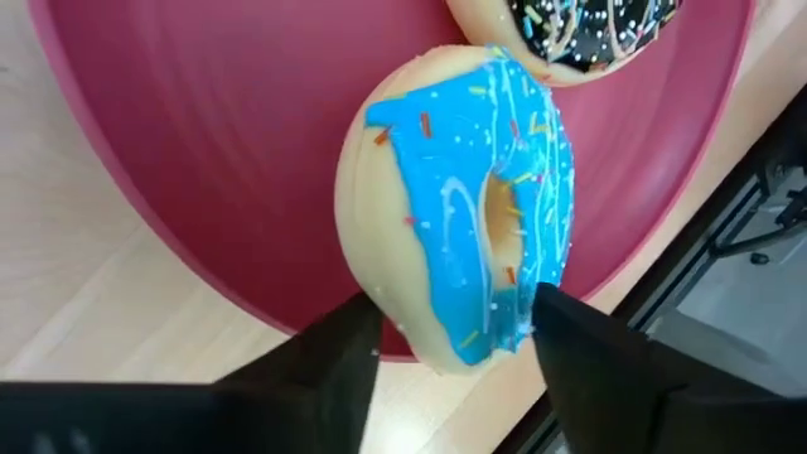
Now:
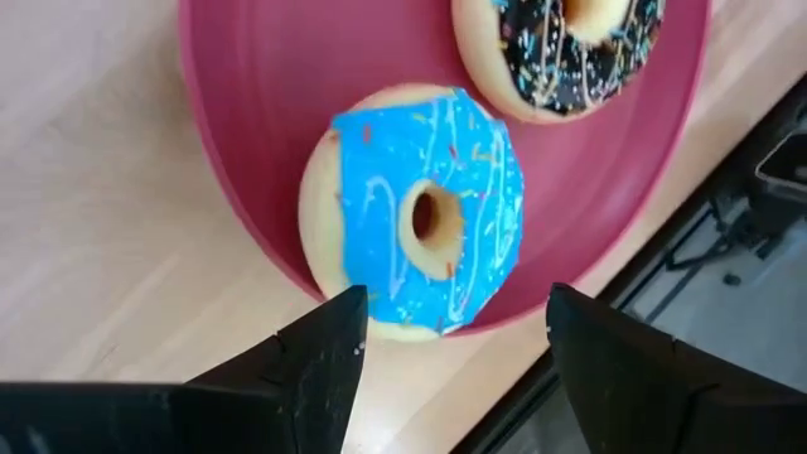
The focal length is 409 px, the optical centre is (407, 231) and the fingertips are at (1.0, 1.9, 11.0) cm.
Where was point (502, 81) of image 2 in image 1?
[504, 29]
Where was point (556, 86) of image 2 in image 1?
[575, 30]
